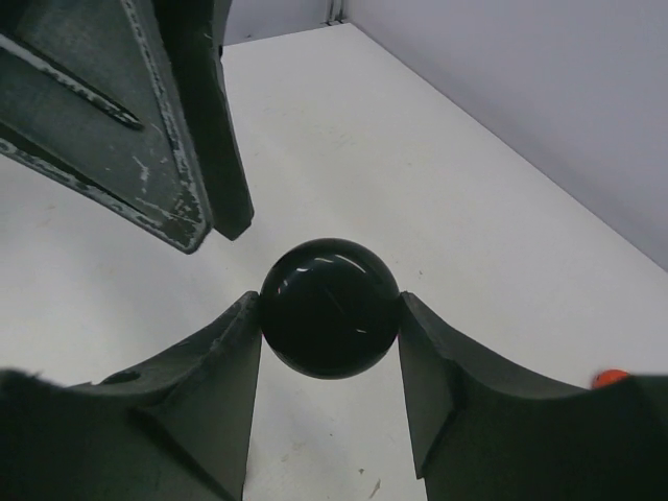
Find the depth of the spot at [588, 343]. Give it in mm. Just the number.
426
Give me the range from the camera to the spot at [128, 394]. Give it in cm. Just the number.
5.6
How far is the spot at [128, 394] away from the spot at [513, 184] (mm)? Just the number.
588
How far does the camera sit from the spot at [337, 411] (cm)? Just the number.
33.9
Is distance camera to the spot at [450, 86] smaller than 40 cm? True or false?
False
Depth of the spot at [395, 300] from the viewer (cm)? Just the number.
13.5
